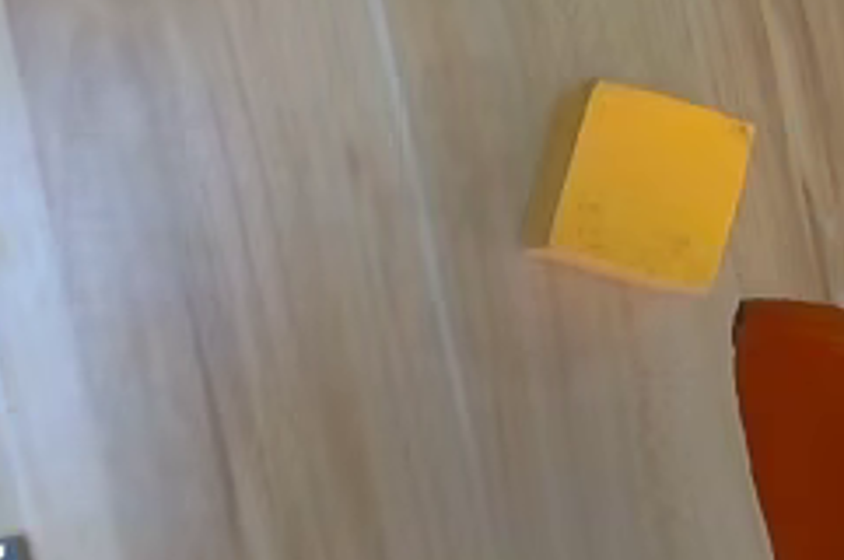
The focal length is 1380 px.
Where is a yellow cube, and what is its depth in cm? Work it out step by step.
Position in the image: (646, 183)
Edges: (614, 277), (666, 95)
Size in pixels = sqrt((666 - 614)^2 + (277 - 95)^2) = 189 px
Actual size: about 4.2 cm
Depth = focal length * actual size / size in pixels = 1380 * 4.2 / 189 = 30.7 cm
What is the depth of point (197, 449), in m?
0.34
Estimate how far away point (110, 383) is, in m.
0.34
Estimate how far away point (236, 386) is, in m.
0.34
